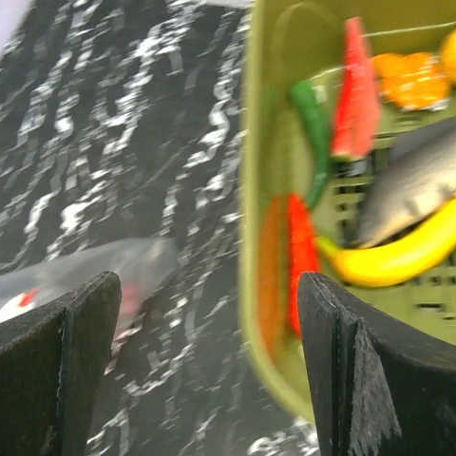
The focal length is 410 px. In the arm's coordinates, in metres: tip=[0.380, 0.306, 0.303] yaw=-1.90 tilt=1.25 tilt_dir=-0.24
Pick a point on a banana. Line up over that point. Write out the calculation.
Banana: at (376, 266)
Spot straight below the gripper: (265, 326)
Gap right in the image ≈ 0.085 m
Gap up in the image ≈ 0.061 m
Image right, in the arm's axes = (cos(yaw), sin(yaw)) = (cos(-1.90), sin(-1.90)) = (-0.323, -0.946)
Image up, in the arm's axes = (-sin(yaw), cos(yaw)) = (0.946, -0.323)
Move = gap right × image right + gap up × image up = 0.085 × (-0.323, -0.946) + 0.061 × (0.946, -0.323) = (0.030, -0.100) m
Goal = tip + move = (0.380, 0.306) + (0.030, -0.100) = (0.410, 0.206) m
Length of the move = √(0.030² + (-0.100)²) = 0.104 m
Lined up already (within 0.02 m)? 0.104 ≥ 0.02, so no
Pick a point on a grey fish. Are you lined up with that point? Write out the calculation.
Grey fish: at (438, 154)
Spot straight below the gripper: (265, 326)
Gap right in the image ≈ 0.151 m
Gap up in the image ≈ 0.161 m
Image right, in the arm's axes = (cos(yaw), sin(yaw)) = (cos(-1.90), sin(-1.90)) = (-0.323, -0.946)
Image up, in the arm's axes = (-sin(yaw), cos(yaw)) = (0.946, -0.323)
Move = gap right × image right + gap up × image up = 0.151 × (-0.323, -0.946) + 0.161 × (0.946, -0.323) = (0.104, -0.195) m
Goal = tip + move = (0.380, 0.306) + (0.104, -0.195) = (0.484, 0.111) m
Length of the move = √(0.104² + (-0.195)²) = 0.221 m
Lined up (within 0.02 m)? 0.221 ≥ 0.02, so no
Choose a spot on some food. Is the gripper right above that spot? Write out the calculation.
Food: at (304, 97)
Spot straight below the gripper: (265, 326)
Gap right in the image ≈ 0.036 m
Gap up in the image ≈ 0.247 m
Image right, in the arm's axes = (cos(yaw), sin(yaw)) = (cos(-1.90), sin(-1.90)) = (-0.323, -0.946)
Image up, in the arm's axes = (-sin(yaw), cos(yaw)) = (0.946, -0.323)
Move = gap right × image right + gap up × image up = 0.036 × (-0.323, -0.946) + 0.247 × (0.946, -0.323) = (0.222, -0.114) m
Goal = tip + move = (0.380, 0.306) + (0.222, -0.114) = (0.602, 0.192) m
Length of the move = √(0.222² + (-0.114)²) = 0.250 m
Lined up (within 0.02 m)? 0.250 ≥ 0.02, so no
